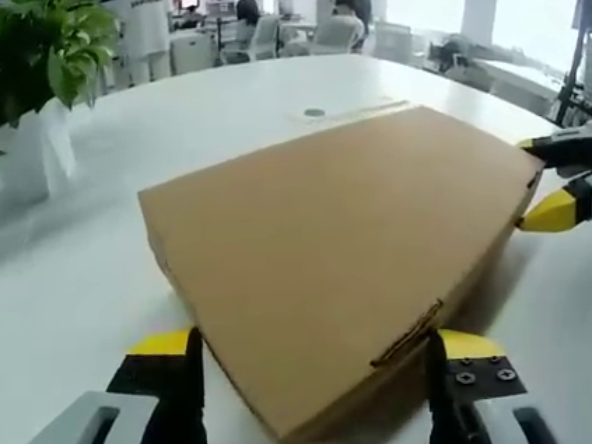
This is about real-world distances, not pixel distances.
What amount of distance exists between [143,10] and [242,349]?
2740 millimetres

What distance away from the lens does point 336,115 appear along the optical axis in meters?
0.511

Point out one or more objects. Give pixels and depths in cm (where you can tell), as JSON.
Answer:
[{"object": "white worktop", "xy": [34, 301]}, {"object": "potted plant", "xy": [6, 91]}, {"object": "closed shoe box", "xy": [342, 245], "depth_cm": 13.0}]

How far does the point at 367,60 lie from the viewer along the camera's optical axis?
0.999 metres

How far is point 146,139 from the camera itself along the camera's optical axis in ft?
1.456

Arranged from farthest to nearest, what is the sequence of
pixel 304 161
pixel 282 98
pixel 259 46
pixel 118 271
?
pixel 259 46 → pixel 282 98 → pixel 118 271 → pixel 304 161

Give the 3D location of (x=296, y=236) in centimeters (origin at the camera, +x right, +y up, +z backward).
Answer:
(0.0, -0.6, -13.5)

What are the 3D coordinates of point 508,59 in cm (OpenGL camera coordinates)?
(314.8, 237.9, -306.4)

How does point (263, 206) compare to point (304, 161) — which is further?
point (304, 161)

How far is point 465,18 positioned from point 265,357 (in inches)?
215.86

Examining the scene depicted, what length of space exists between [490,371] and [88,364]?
242mm

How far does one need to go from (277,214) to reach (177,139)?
0.364 meters

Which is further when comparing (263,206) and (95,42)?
(95,42)

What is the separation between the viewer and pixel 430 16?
3.882m

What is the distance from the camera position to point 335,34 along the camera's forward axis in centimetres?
259.8

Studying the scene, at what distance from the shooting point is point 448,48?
351.8cm

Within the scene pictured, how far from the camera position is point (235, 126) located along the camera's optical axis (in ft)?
1.533

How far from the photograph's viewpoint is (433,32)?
381.3cm
